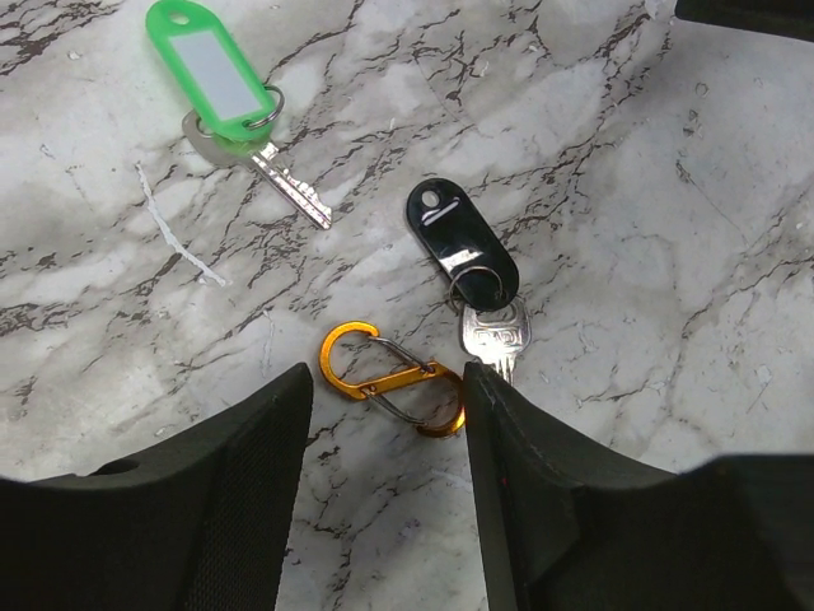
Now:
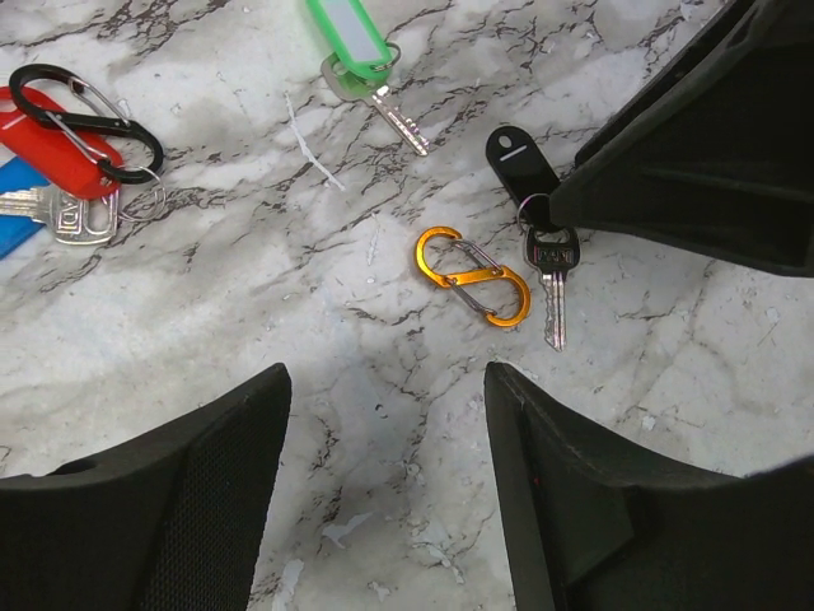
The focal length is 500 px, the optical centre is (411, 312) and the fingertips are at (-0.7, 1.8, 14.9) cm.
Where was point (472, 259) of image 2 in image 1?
[394, 355]
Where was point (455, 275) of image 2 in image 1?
[374, 382]
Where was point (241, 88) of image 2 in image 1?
[75, 164]
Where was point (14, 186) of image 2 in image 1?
out of view
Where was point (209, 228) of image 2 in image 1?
[48, 356]
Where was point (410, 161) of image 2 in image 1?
[309, 237]
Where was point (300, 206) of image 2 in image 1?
[169, 313]
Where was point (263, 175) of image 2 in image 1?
[116, 277]
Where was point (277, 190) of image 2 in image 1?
[137, 295]
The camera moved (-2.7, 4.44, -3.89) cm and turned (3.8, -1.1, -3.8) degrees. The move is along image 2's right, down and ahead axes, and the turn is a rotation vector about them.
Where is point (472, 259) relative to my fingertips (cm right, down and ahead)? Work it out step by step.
Same point in image 1: (394, 355)
Lens distortion: small
With the camera's turn undone = (394, 355) rotated by (-3.8, 1.1, 3.8) degrees = (400, 388)
Shift in y = 388 - 259 = 129 px
Pixels from centre = 388 - 312 = 76 px
Depth = (focal length × move down - pixels from centre × move ahead) / shift = (500 × 4.44 - 76 × (-3.89)) / 129 = (2220 - (-295.64)) / 129 = 2515.64 / 129 = 19.5 cm
Right of the camera = (x - centre x) × depth / focal length = (472 - 411) × 19.5 / 500 = 2.4 cm
Down from the camera = (y - centre y) × depth / focal length = (259 - 312) × 19.5 / 500 = -2.1 cm
Offset = (right, down, depth) - fingertips = (2.4, -2.1, 19.5) - (-0.7, 1.8, 14.9) = (3.1, -3.9, 4.6) cm
Between the fingers? no
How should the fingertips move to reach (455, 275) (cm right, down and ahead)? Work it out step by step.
Same point in image 1: (374, 382)
Lens distortion: small
With the camera's turn undone = (374, 382) rotated by (-3.8, 1.1, 3.8) degrees = (378, 414)
Shift in y = 414 - 275 = 139 px
Pixels from centre = 414 - 312 = 102 px
Depth = (focal length × move down - pixels from centre × move ahead) / shift = (500 × 4.44 - 102 × (-3.89)) / 139 = (2220 - (-396.78)) / 139 = 2616.78 / 139 = 18.8 cm
Right of the camera = (x - centre x) × depth / focal length = (455 - 411) × 18.8 / 500 = 1.7 cm
Down from the camera = (y - centre y) × depth / focal length = (275 - 312) × 18.8 / 500 = -1.4 cm
Offset = (right, down, depth) - fingertips = (1.7, -1.4, 18.8) - (-0.7, 1.8, 14.9) = (2.4, -3.2, 3.9) cm
Between the fingers? no
